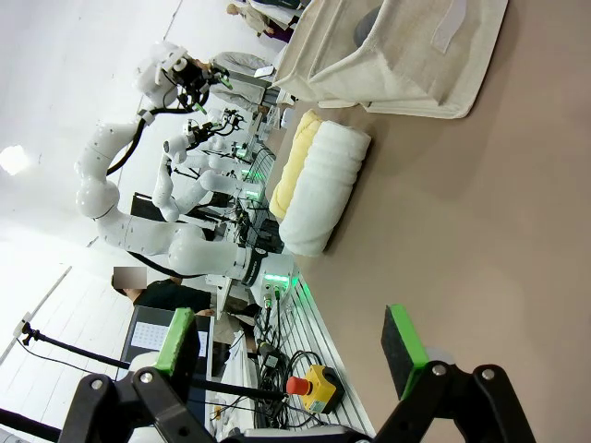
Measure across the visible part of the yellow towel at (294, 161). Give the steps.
True span ≈ 22.0 cm
Edge pixels: (274, 215), (314, 111)
Apparent span = √((314 − 274)² + (215 − 111)²) = 111 px
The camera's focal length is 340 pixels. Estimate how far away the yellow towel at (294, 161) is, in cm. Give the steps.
Depth = focal length × true span / apparent span = 340 × 22.0 / 111 = 67.4 cm
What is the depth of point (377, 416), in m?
0.299
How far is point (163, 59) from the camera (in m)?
0.793
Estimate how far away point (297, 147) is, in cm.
63.8
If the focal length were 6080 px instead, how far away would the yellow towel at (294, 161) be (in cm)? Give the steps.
Depth = focal length × true span / apparent span = 6080 × 22.0 / 111 = 1205.0 cm
